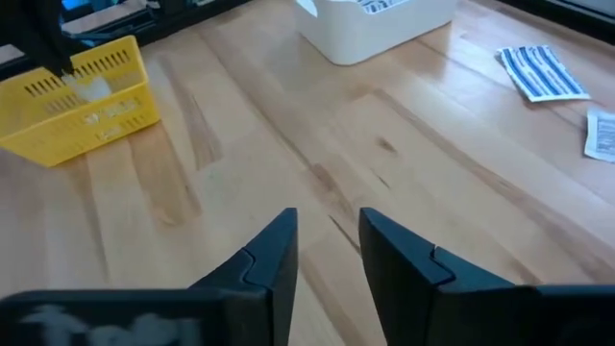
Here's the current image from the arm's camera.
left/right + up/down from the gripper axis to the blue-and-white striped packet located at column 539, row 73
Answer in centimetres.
22.8 cm to the right; 3.8 cm up
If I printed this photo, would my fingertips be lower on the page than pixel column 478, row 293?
no
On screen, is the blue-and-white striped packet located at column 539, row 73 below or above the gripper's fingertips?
above
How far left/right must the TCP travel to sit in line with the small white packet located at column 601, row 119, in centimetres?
24.8 cm to the right
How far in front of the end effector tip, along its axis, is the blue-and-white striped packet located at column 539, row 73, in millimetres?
238 mm
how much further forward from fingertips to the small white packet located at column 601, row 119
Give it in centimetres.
17.7 cm
